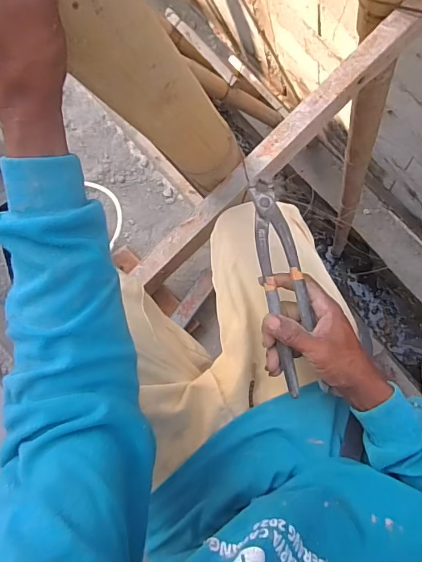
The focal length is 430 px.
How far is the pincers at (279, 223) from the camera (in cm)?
42.8
